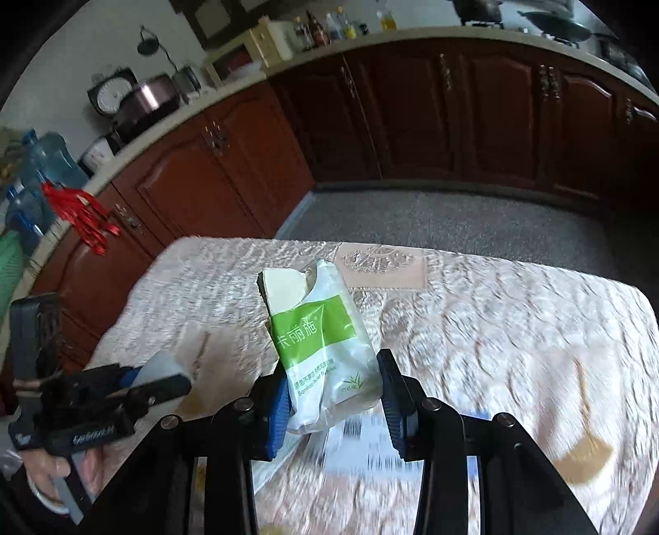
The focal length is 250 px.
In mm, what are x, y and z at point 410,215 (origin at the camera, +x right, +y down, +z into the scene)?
(348, -343, 1052)

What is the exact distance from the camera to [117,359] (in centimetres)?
30.2

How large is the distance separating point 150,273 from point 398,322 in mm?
487

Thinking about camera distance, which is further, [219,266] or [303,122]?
[303,122]

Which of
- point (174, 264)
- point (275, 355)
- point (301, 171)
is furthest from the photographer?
point (301, 171)

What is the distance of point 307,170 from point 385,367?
134.3cm

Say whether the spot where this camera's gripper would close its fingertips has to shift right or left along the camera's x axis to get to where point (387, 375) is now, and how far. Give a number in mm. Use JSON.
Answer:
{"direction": "right", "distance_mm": 22}

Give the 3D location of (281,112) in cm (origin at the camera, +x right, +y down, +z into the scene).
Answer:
(-23.9, -86.3, 97.7)

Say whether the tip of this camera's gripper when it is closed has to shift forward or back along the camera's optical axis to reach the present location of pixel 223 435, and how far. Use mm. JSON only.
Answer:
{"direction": "back", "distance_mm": 66}

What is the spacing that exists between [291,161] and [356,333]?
1233 millimetres

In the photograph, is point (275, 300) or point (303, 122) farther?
point (303, 122)

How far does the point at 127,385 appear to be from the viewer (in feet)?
0.478

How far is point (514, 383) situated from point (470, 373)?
3.6cm

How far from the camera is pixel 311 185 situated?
4.280 feet

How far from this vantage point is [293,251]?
0.294 metres

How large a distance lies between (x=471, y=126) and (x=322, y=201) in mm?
863

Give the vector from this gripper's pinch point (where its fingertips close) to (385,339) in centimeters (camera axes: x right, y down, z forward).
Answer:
(4.1, 0.0, 6.5)

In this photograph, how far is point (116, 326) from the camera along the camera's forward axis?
36.8 centimetres

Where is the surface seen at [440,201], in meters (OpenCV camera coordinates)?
(0.503, -0.428, 1.052)

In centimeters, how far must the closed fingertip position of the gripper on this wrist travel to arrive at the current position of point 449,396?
9.0

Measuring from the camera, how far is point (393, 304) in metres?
0.211

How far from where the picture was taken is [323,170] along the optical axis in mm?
1233

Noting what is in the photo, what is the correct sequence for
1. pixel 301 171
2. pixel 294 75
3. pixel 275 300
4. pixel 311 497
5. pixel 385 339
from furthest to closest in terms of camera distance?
pixel 301 171
pixel 294 75
pixel 385 339
pixel 311 497
pixel 275 300

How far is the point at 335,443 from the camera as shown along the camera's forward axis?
158 millimetres

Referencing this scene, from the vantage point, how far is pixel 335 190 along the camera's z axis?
4.388 feet

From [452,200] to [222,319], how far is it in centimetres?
112.6

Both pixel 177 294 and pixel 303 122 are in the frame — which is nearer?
pixel 177 294
